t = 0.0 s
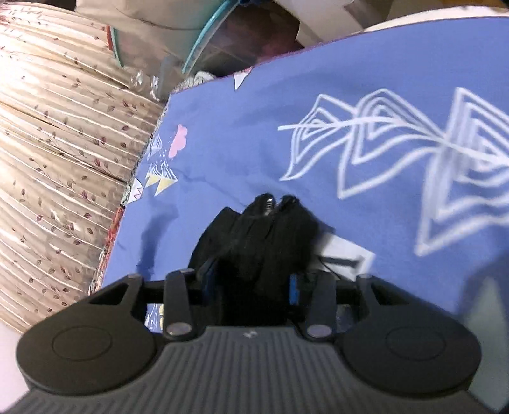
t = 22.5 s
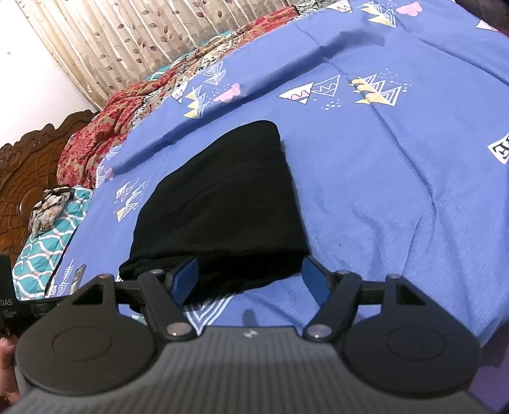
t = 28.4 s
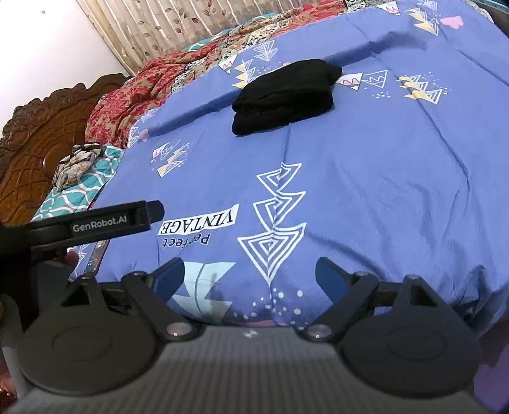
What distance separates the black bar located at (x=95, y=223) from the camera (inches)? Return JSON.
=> {"value_in": 4.3}
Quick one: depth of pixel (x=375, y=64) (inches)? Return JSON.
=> {"value_in": 17.9}
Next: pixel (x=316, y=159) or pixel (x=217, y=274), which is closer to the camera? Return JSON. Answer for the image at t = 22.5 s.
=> {"value": "pixel (x=217, y=274)"}
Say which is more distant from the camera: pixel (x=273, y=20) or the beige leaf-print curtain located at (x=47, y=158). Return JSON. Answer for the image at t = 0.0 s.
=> {"value": "beige leaf-print curtain located at (x=47, y=158)"}
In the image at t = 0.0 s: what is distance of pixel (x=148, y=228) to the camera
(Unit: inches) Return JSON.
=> {"value_in": 21.2}
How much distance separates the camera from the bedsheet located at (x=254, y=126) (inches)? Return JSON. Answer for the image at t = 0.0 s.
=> {"value_in": 10.8}
